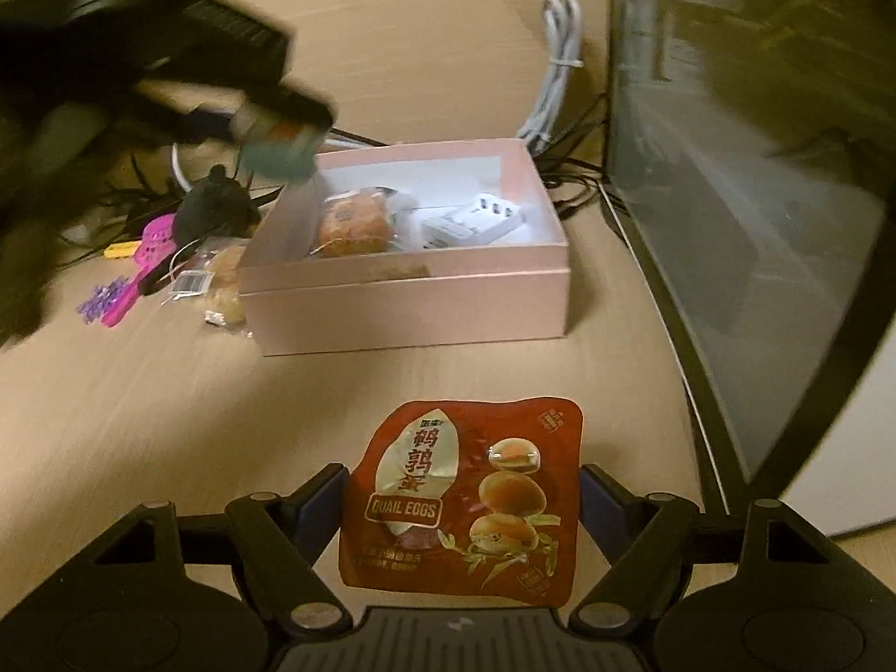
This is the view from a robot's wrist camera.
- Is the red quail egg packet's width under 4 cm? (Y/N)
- N
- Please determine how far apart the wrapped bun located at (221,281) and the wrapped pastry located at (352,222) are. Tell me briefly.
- About 11.2 cm.
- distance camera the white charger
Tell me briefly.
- Around 40.8 cm.
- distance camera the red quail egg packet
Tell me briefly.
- I'd say 12.2 cm.
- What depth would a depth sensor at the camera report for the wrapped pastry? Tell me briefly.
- About 36.6 cm.
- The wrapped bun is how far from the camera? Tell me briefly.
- I'd say 31.3 cm.
